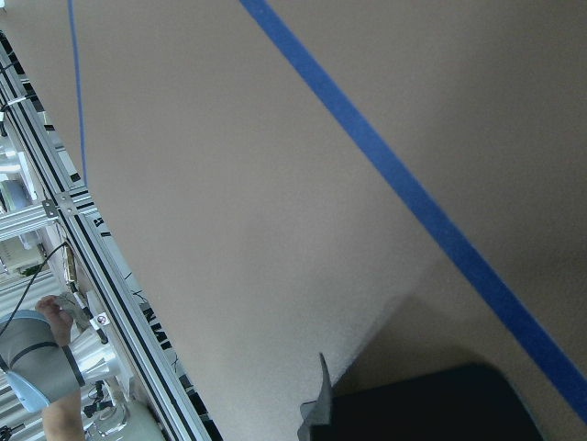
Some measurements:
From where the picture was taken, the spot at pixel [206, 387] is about 16.7 inches away.
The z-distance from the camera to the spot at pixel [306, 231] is 7.8 inches.
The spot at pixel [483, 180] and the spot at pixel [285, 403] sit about 8.7 inches from each other.
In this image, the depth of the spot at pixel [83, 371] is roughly 43.9 inches.
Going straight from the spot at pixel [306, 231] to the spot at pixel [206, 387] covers 11.6 inches.
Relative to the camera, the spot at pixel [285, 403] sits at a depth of 11.2 inches.
